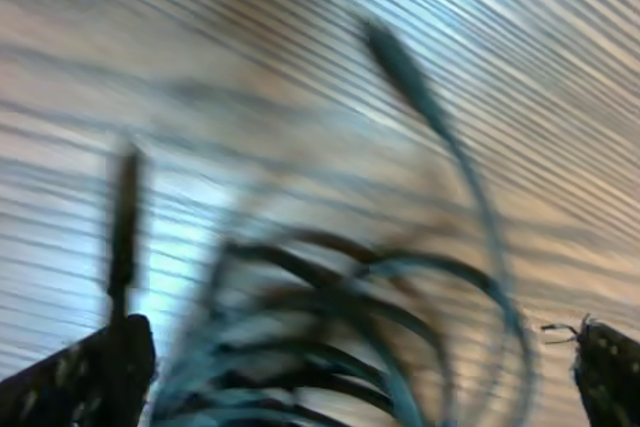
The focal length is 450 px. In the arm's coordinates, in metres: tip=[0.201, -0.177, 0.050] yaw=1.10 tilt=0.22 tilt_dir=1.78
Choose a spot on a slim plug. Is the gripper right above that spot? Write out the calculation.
Slim plug: pixel (390, 48)
Going straight down, the gripper lands at: (337, 228)
Error right in the image ≈ 0.016 m
Error up in the image ≈ 0.059 m
Image right, in the arm's axes = (cos(yaw), sin(yaw)) = (cos(1.10), sin(1.10)) = (0.454, 0.891)
Image up, in the arm's axes = (-sin(yaw), cos(yaw)) = (-0.891, 0.454)
Move = error right · image right + error up · image up = 0.016 · (0.454, 0.891) + 0.059 · (-0.891, 0.454) = (-0.045, 0.041) m
Goal = tip + move = (0.201, -0.177) + (-0.045, 0.041) = (0.156, -0.136) m
Distance to move = √((-0.045)² + 0.041²) = 0.061 m
Lined up (within 0.02 m)? 0.061 ≥ 0.02, so no
